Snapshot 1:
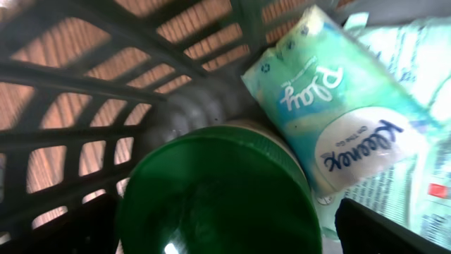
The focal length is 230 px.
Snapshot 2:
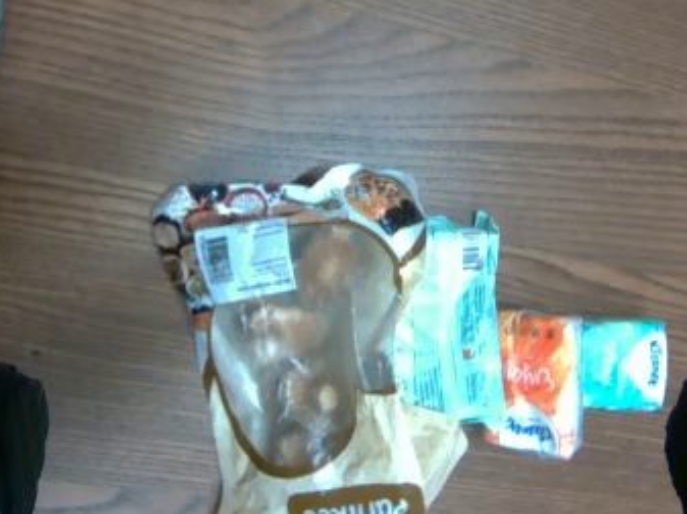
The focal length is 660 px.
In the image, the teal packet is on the right.
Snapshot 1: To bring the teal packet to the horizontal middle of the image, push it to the left.
